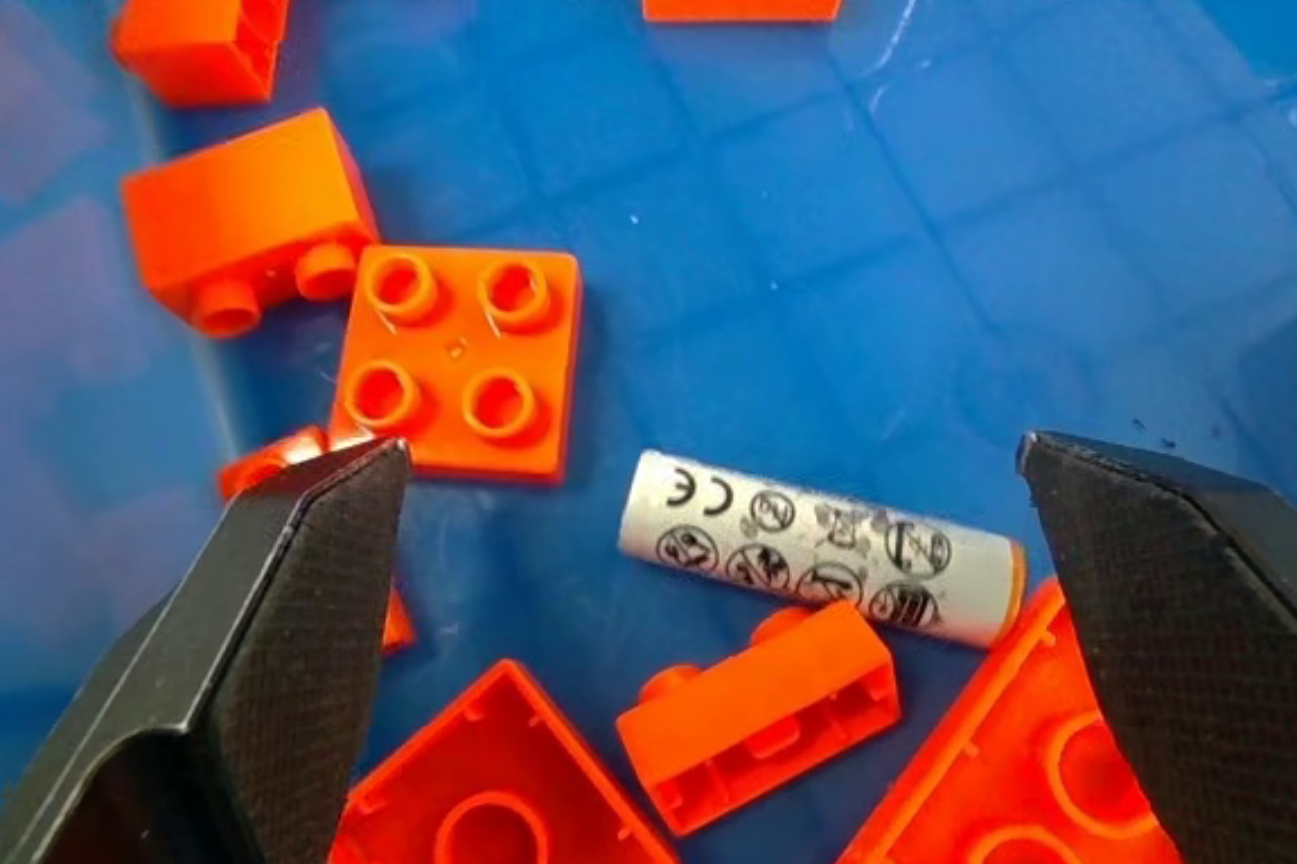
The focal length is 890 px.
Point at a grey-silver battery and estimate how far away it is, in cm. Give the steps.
Position in the image: (815, 549)
Opposite edges: (628, 501), (1020, 599)
Size in pixels = sqrt((1020 - 628)^2 + (599 - 501)^2) = 404 px
Physical size: about 5.0 cm
Distance from the camera = focal length * physical size / size in pixels = 890 * 5.0 / 404 = 11.0 cm
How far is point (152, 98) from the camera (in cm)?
15.1
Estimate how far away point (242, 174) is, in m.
0.13
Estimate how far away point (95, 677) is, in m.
0.06
